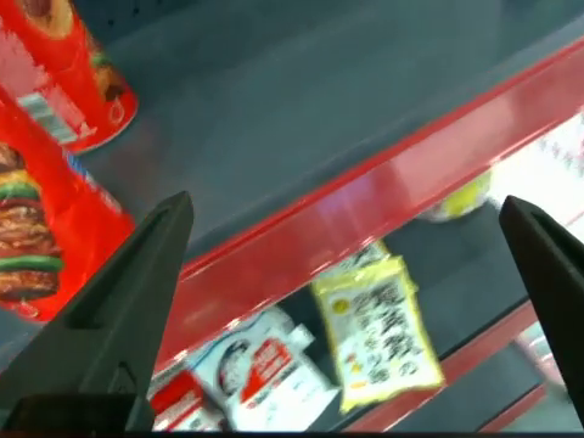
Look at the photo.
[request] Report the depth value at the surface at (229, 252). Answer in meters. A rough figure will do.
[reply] Estimated at 0.19m.
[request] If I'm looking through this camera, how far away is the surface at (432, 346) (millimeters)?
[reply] Somewhere near 532mm.
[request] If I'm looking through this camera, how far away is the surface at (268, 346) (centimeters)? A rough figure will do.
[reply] Roughly 55cm from the viewpoint.
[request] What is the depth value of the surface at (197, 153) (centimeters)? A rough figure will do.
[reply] Roughly 23cm from the viewpoint.
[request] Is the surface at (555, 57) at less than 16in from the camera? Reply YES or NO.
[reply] YES.
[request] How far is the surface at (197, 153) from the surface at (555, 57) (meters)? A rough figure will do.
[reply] Somewhere around 0.20m.
